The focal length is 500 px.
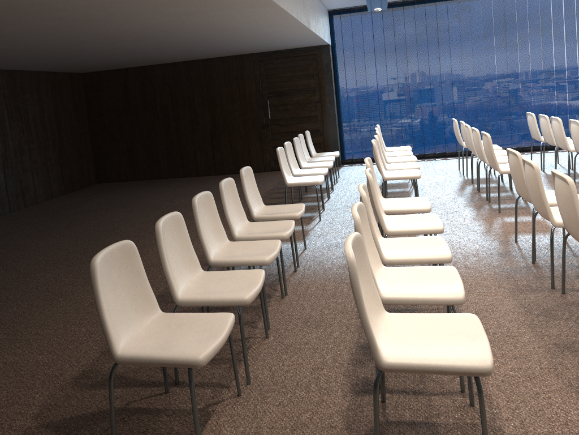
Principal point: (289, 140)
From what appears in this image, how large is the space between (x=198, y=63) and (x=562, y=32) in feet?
23.2

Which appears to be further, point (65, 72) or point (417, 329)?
point (65, 72)

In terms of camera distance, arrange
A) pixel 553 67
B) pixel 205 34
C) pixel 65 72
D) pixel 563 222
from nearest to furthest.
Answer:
1. pixel 563 222
2. pixel 205 34
3. pixel 553 67
4. pixel 65 72

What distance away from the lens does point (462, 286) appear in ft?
8.44

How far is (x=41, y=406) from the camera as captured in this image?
267 centimetres

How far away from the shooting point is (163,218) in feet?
9.47

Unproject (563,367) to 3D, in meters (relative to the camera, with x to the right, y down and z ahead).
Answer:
(1.42, 1.17, 2.56)

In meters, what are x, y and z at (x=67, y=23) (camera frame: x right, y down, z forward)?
(-2.22, -1.17, 4.96)

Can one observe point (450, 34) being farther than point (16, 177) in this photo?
Yes

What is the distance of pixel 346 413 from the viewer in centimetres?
237

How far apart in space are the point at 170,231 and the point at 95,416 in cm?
101

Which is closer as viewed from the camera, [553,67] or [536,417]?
[536,417]

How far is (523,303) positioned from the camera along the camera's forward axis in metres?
3.32

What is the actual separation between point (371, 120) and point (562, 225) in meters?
6.63

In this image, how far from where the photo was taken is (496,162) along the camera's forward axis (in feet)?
18.2

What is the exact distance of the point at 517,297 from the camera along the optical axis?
3425mm

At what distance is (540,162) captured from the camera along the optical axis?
770cm

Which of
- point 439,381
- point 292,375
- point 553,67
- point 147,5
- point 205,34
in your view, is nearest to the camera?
point 439,381

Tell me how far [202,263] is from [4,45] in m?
3.64

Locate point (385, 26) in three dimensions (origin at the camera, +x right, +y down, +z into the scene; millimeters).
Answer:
(1890, -2243, 9772)

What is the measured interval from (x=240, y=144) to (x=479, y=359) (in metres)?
8.70

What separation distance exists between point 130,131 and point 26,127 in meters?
2.20

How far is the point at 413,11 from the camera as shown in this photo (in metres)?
9.68
